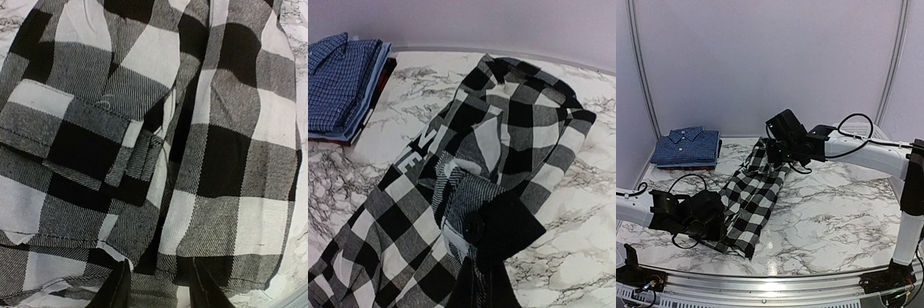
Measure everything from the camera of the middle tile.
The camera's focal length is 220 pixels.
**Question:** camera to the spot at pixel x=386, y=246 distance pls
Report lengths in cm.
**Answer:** That's 25.9 cm.

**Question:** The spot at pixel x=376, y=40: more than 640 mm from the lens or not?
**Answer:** no

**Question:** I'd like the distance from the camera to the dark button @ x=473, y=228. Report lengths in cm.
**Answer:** Estimated at 8.4 cm.

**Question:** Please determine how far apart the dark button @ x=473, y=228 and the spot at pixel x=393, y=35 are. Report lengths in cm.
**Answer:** I'd say 50.7 cm.

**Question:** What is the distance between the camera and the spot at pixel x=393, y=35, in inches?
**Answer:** The depth is 17.8 in.

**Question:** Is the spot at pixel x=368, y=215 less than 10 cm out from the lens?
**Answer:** no

